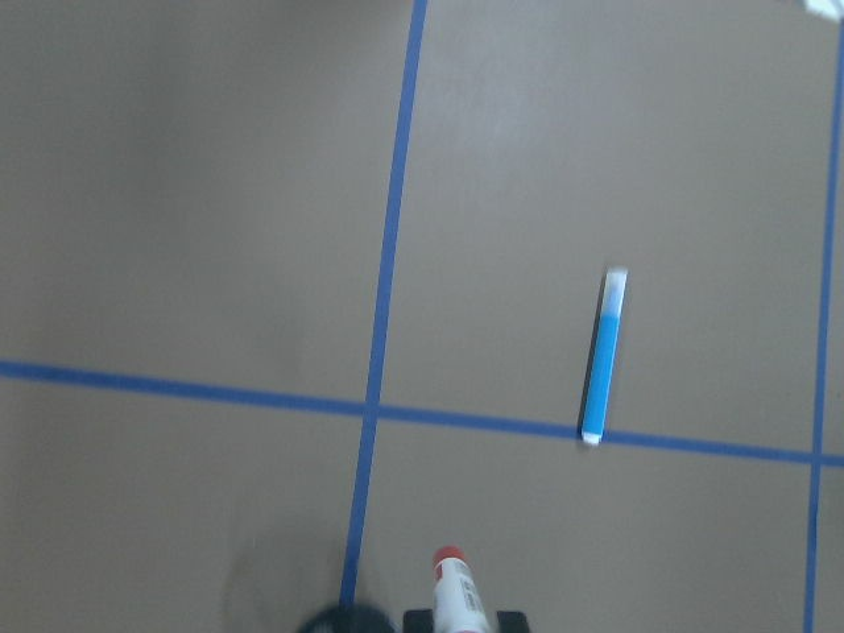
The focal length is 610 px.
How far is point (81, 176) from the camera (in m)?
0.417
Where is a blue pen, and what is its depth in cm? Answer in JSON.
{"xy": [616, 276], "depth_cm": 51.4}
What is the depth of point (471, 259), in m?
0.483
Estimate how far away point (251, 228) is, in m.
0.441
